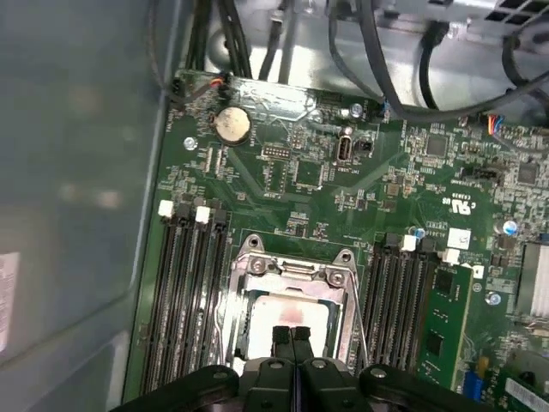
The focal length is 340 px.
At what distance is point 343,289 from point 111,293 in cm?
12.5

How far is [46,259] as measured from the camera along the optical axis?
11.5 centimetres

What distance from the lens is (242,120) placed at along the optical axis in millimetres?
197

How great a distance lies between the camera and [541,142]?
0.673 ft

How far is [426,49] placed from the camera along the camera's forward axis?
0.695 feet

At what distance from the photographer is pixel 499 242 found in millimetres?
203

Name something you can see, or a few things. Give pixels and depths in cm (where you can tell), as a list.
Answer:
- thin wire locking lever (361, 330)
- silver cpu cover (292, 276): 19.6 cm

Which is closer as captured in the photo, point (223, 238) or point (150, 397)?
point (150, 397)

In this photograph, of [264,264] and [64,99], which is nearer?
[64,99]

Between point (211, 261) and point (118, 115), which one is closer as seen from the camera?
point (118, 115)

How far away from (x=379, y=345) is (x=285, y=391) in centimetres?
12.5

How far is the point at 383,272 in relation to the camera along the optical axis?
7.91 inches

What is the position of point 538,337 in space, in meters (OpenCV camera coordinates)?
(0.161, 0.078, 0.204)

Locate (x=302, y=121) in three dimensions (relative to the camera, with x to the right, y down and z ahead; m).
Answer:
(0.018, -0.053, 0.204)

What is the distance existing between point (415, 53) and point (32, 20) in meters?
0.208

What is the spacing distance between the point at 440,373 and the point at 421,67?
17.8 centimetres

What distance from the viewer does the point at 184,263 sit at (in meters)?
0.200

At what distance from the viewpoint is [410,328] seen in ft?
0.655
